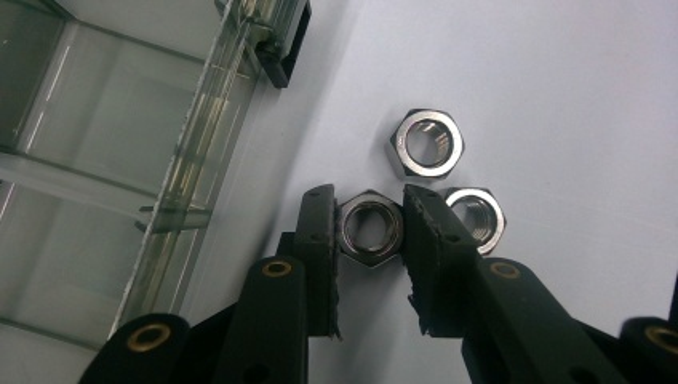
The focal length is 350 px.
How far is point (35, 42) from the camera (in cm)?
10.1
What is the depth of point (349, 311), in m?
0.11
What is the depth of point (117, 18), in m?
0.11
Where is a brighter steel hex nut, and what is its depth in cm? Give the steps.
Pixel: (365, 258)
Opposite edges: (370, 191), (370, 266)
Span in pixels = 266 - 191 = 75 px
Physical span ≈ 2.0 cm
Depth = focal length × physical span / span in pixels = 350 × 2.0 / 75 = 9.3 cm
